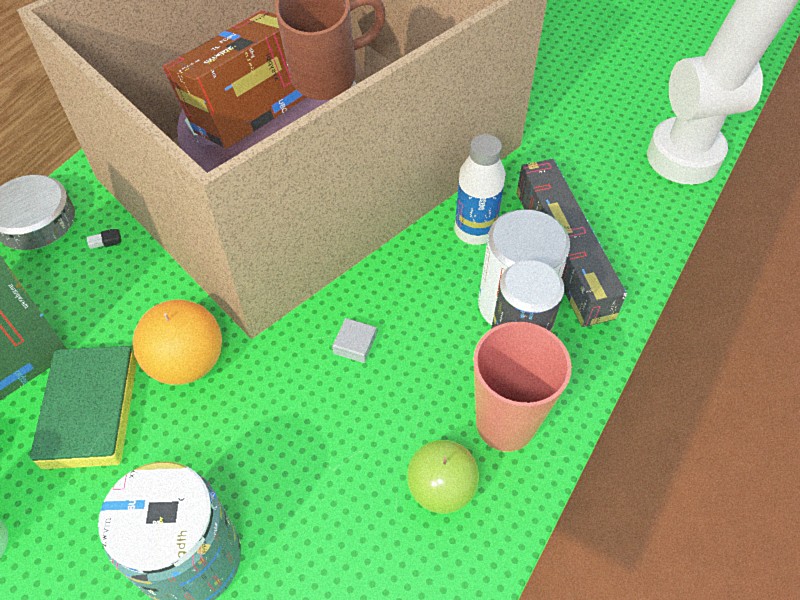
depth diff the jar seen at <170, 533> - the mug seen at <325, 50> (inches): -5.7
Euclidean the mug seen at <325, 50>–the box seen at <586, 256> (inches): 12.5
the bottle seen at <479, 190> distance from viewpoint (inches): 29.2
